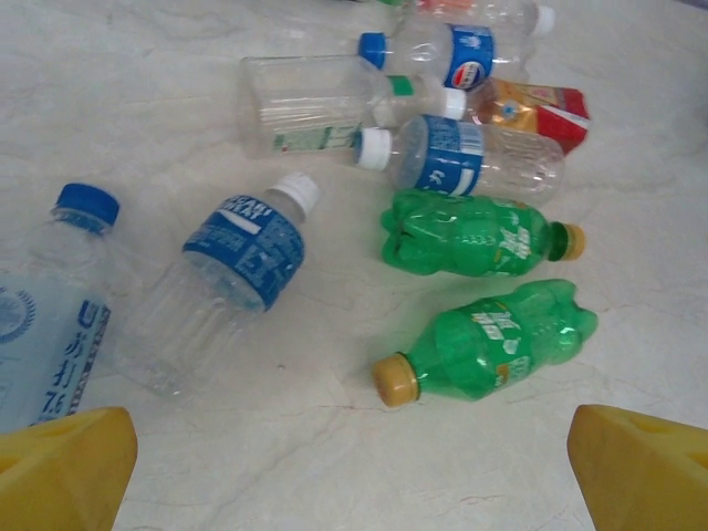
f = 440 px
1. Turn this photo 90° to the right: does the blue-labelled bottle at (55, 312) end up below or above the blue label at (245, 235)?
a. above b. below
a.
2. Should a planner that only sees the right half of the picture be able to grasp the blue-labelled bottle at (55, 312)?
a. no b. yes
a.
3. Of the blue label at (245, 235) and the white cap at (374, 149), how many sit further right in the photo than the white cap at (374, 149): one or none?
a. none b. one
a.
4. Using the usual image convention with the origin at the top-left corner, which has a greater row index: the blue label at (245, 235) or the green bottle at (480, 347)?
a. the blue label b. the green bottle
b.
